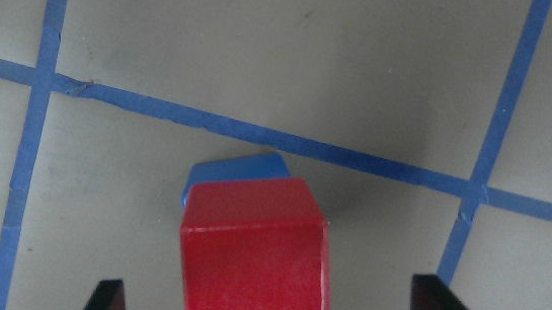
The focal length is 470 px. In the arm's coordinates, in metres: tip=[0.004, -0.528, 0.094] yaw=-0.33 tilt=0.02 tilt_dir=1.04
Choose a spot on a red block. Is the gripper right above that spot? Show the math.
Red block: pixel (253, 234)
Going straight down, the gripper lands at: (264, 287)
Offset right in the picture ≈ -0.003 m
Offset up in the picture ≈ 0.020 m
Picture right, in the arm's axes = (cos(yaw), sin(yaw)) = (cos(-0.33), sin(-0.33)) = (0.946, -0.324)
Picture up, in the arm's axes = (-sin(yaw), cos(yaw)) = (0.324, 0.946)
Move = offset right × picture right + offset up × picture up = -0.003 × (0.946, -0.324) + 0.020 × (0.324, 0.946) = (0.004, 0.020) m
Goal = tip + move = (0.004, -0.528) + (0.004, 0.020) = (0.008, -0.508) m
Length of the move = √(0.004² + 0.020²) = 0.02040 m
Lined up (within 0.02 m)? 0.02040 ≥ 0.02, so no
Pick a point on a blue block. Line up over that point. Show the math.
Blue block: pixel (258, 167)
Going straight down, the gripper lands at: (264, 287)
Offset right in the picture ≈ 0.003 m
Offset up in the picture ≈ 0.028 m
Picture right, in the arm's axes = (cos(yaw), sin(yaw)) = (cos(-0.33), sin(-0.33)) = (0.946, -0.324)
Picture up, in the arm's axes = (-sin(yaw), cos(yaw)) = (0.324, 0.946)
Move = offset right × picture right + offset up × picture up = 0.003 × (0.946, -0.324) + 0.028 × (0.324, 0.946) = (0.012, 0.026) m
Goal = tip + move = (0.004, -0.528) + (0.012, 0.026) = (0.016, -0.502) m
Length of the move = √(0.012² + 0.026²) = 0.029 m
Lined up already (within 0.02 m)? 0.029 ≥ 0.02, so no
